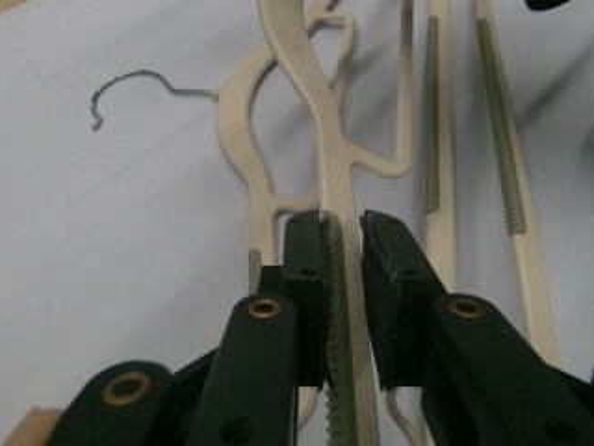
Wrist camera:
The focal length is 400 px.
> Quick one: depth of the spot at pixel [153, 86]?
Maybe 0.250 m.
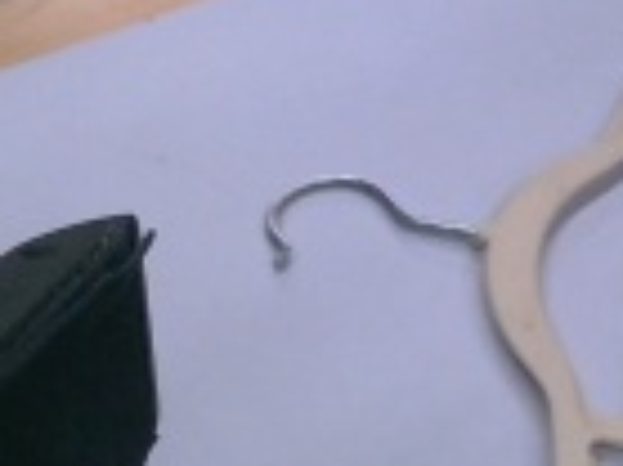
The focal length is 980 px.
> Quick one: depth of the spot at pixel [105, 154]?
Maybe 0.405 m.
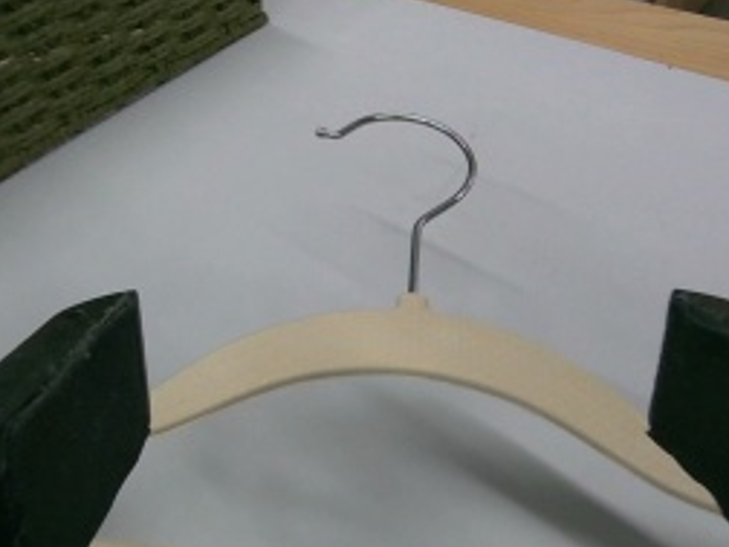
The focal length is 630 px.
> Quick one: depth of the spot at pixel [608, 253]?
Maybe 0.233 m.
